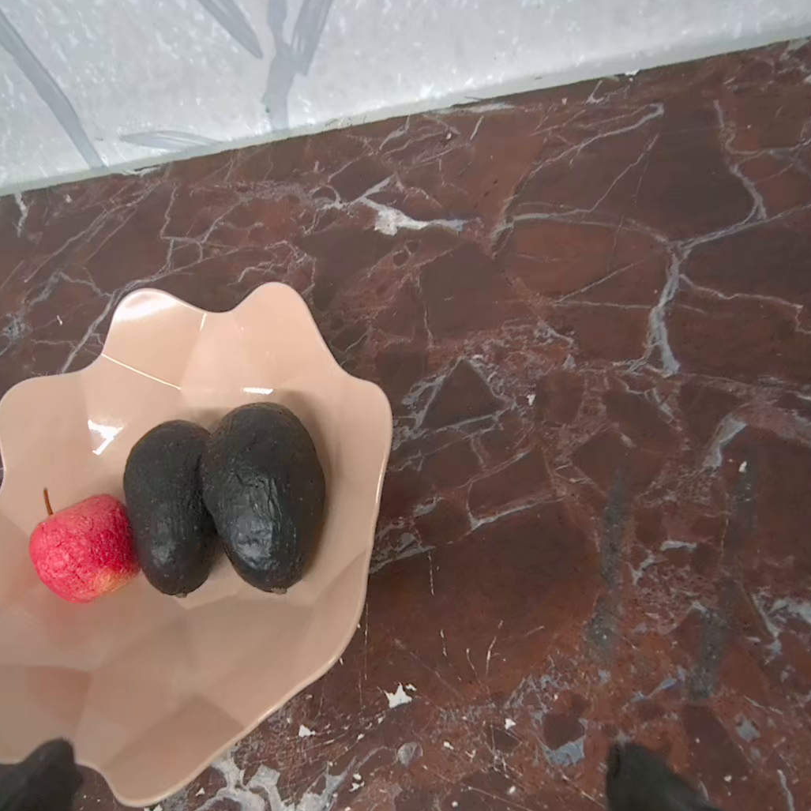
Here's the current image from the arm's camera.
<question>How far do I shift left or right to line up with the dark pebbly avocado seen at [260, 467]?
[1] 3 cm to the right
[2] 3 cm to the left</question>
<answer>2</answer>
<question>Relative to the hand, does the red apple seen at [81, 539] fall on the left or right?
[1] right
[2] left</question>
<answer>2</answer>
<question>The pink bowl seen at [140, 673] within 35 cm of the fingers' ends?
[1] No
[2] Yes</question>
<answer>2</answer>
<question>How far in front of the end effector tip, along its axis, is the dark pebbly avocado seen at [260, 467]?
[1] 25 cm
[2] 16 cm</question>
<answer>2</answer>
